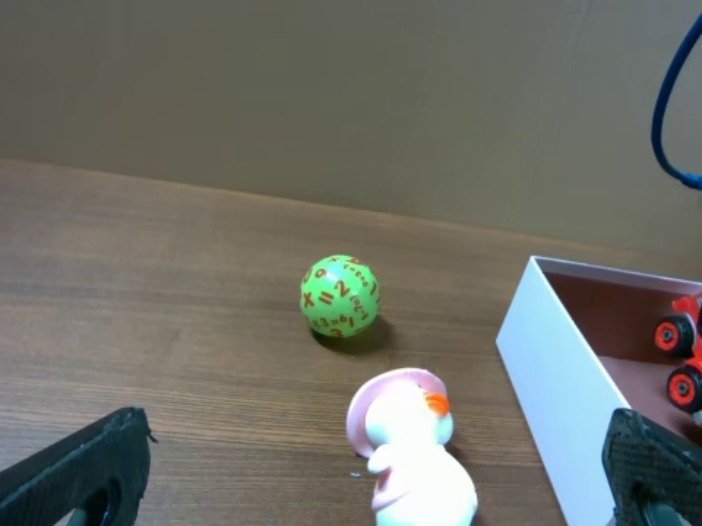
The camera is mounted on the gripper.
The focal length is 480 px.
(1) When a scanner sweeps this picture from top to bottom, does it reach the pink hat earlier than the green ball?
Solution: no
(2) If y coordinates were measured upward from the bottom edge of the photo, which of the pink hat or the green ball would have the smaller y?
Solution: the pink hat
